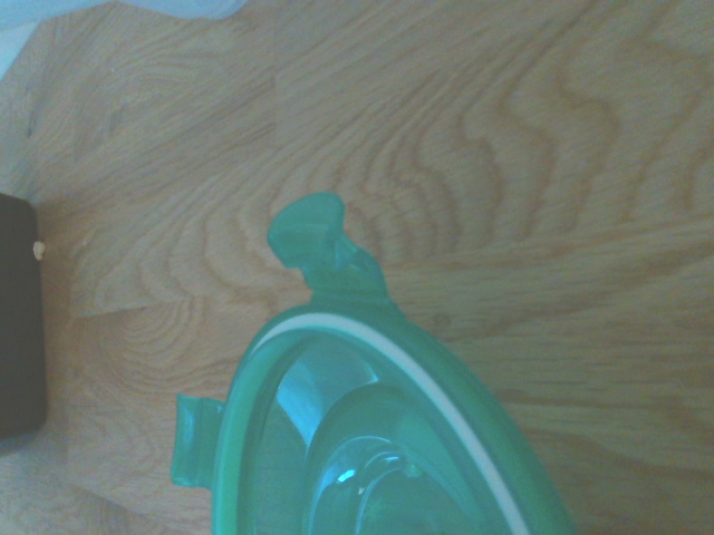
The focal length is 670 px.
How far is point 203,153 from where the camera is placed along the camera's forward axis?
0.313 metres

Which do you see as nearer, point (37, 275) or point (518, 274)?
point (518, 274)

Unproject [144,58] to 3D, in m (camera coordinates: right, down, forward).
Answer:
(-0.117, -0.111, 0.372)

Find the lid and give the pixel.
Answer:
(368, 446)

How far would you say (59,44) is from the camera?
0.491 m

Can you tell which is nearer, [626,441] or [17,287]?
[626,441]

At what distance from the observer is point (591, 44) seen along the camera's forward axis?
0.524ft

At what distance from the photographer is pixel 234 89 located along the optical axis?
29.2cm

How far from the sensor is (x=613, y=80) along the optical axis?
15.5cm

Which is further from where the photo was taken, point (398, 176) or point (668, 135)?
point (398, 176)

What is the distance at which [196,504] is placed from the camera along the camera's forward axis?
0.304 metres

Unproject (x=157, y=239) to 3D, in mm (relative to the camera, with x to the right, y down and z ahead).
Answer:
(-104, -12, 350)

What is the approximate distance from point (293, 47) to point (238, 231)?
0.079 meters

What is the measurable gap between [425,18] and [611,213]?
8.7 cm

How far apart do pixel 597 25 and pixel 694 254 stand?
58 mm

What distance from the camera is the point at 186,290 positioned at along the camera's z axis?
1.053ft

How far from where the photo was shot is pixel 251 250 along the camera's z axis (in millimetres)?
277

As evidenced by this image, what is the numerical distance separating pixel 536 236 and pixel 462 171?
3.2 centimetres
